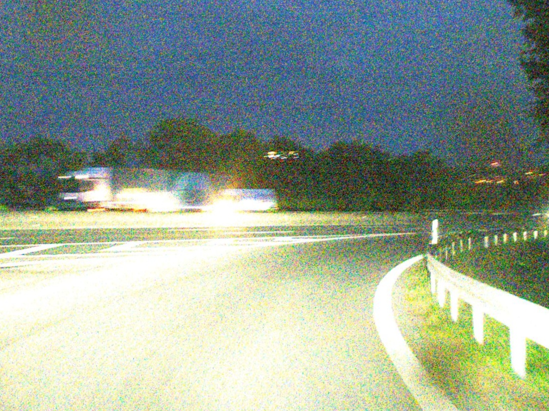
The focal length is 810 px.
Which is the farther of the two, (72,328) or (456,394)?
(72,328)

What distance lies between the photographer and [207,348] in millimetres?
8405

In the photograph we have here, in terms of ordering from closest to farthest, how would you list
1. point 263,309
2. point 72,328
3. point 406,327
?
point 72,328 → point 406,327 → point 263,309

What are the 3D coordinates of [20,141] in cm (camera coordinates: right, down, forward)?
(-2229, -536, 6994)

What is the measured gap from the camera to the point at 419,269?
21.6m

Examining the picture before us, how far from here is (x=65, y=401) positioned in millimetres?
6024

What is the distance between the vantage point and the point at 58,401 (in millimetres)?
5952

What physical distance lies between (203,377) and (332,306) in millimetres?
5953

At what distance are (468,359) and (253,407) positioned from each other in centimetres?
308

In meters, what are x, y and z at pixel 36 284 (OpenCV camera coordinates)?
(-3.98, 1.26, 13.39)

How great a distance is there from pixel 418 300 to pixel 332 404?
8.27 m

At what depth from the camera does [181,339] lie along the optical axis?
8903mm

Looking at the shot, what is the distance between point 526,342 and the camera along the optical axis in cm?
799

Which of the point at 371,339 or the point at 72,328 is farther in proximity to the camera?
the point at 371,339

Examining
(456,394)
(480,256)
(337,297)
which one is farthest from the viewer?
(480,256)

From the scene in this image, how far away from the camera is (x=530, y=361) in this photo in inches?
343

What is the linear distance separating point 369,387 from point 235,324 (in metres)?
3.40

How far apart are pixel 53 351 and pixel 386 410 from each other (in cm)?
335

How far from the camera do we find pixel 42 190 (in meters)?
70.4

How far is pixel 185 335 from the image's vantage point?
915cm

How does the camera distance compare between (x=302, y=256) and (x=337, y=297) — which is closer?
(x=337, y=297)

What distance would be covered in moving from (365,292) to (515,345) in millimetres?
5840

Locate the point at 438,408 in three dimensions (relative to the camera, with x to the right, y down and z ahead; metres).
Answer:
(1.30, 1.54, 6.53)
